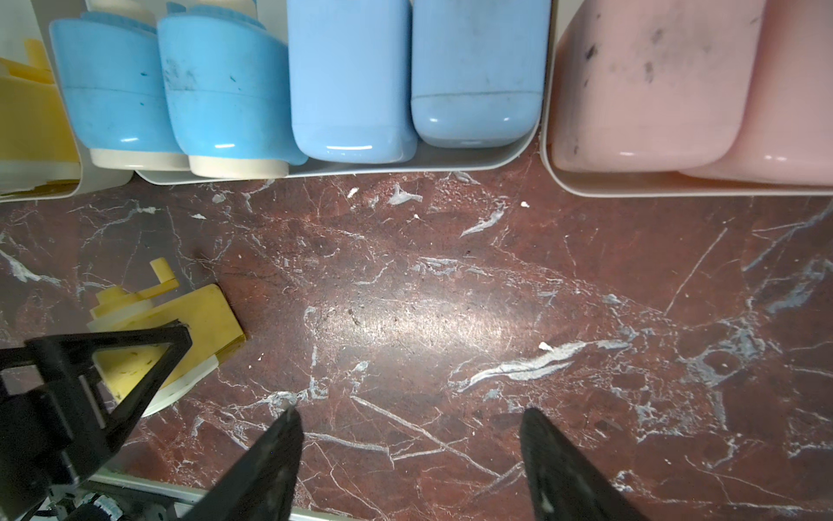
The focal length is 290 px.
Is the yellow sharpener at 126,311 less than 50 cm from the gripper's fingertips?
Yep
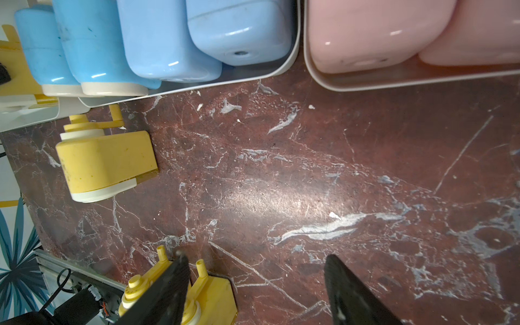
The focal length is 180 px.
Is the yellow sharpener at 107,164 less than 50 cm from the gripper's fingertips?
Yep
